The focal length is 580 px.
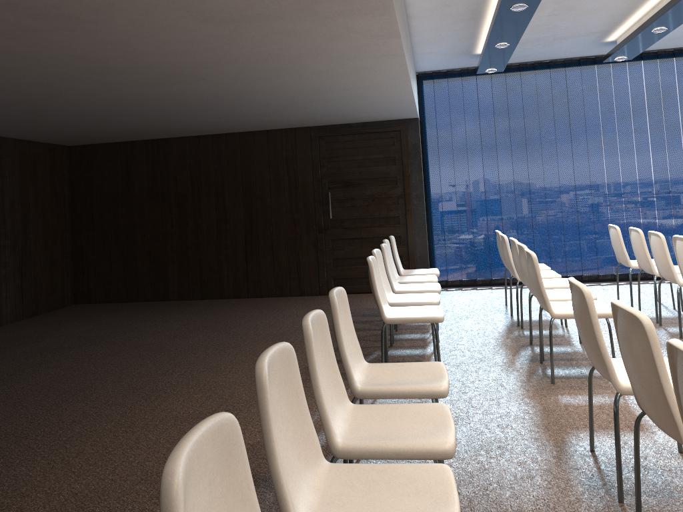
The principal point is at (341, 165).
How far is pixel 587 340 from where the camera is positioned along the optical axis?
8.71ft

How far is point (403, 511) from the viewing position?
1.64 meters

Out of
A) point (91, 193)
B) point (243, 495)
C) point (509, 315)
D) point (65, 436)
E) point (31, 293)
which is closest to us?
point (243, 495)

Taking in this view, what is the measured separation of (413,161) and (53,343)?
5002mm

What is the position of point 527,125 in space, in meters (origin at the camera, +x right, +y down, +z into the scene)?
(2.63, -0.57, 8.29)

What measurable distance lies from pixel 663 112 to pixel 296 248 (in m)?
5.45

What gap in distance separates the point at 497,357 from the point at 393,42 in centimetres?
264

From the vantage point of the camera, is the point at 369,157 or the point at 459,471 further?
the point at 369,157

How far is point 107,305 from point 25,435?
17.6 ft

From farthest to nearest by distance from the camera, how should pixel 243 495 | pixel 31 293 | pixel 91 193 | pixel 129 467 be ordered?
pixel 91 193 > pixel 31 293 > pixel 129 467 > pixel 243 495

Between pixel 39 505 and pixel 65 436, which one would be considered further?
pixel 65 436

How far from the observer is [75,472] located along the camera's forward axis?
3.07 metres

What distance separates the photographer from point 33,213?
324 inches

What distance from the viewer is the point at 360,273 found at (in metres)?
8.37

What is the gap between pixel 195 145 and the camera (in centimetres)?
882

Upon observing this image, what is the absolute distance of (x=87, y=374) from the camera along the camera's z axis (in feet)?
16.3

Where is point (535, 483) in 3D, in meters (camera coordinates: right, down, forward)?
(0.89, 1.45, 2.66)

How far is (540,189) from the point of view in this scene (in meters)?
8.24

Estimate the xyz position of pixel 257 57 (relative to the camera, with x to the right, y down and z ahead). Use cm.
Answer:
(-64, -82, 444)

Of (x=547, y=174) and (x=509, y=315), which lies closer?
(x=509, y=315)

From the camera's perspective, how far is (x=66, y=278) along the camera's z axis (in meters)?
8.86

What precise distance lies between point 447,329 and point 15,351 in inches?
174

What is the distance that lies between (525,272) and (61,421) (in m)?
3.57
